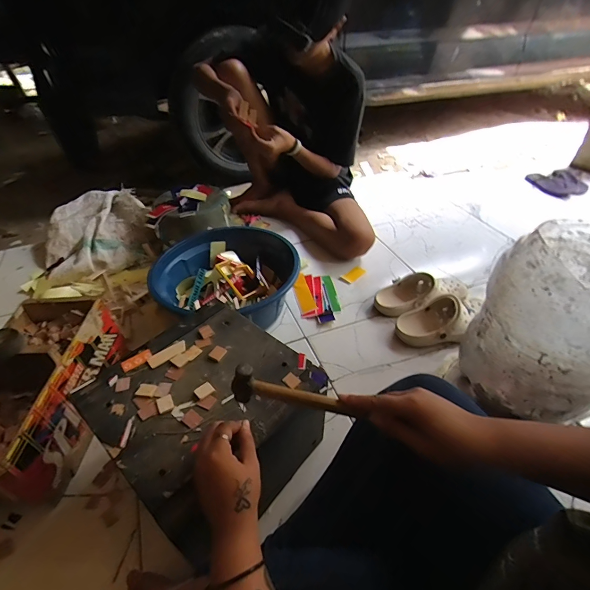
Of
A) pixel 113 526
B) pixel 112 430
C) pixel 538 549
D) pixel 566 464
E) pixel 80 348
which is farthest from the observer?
pixel 80 348

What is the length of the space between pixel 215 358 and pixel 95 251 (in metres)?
0.72

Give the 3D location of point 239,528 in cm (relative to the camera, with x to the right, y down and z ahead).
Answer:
(-5.6, 23.5, 35.0)

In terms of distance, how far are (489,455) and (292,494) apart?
36.1 centimetres

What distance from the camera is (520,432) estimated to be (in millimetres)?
350

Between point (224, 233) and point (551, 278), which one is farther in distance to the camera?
point (224, 233)

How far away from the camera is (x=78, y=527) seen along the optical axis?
1.842 ft

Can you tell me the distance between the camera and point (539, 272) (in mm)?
525

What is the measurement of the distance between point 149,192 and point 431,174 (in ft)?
4.87

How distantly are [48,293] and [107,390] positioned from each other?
20.57 inches

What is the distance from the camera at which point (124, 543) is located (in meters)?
0.55

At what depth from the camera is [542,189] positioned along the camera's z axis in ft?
5.05

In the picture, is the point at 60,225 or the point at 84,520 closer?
the point at 84,520

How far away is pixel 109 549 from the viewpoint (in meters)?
0.54

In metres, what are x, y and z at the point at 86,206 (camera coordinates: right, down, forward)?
(-0.727, -0.309, 1.217)

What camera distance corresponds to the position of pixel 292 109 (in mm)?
1179

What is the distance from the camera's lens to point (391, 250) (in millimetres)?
1133

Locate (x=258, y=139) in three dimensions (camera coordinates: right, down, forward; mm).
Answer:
(-103, -442, 992)

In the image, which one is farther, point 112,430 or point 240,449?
point 112,430

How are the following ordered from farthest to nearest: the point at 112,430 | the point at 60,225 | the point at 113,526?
the point at 60,225, the point at 113,526, the point at 112,430

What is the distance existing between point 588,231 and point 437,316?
0.34m

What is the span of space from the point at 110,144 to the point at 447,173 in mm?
1743

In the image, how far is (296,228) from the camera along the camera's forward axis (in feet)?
4.11
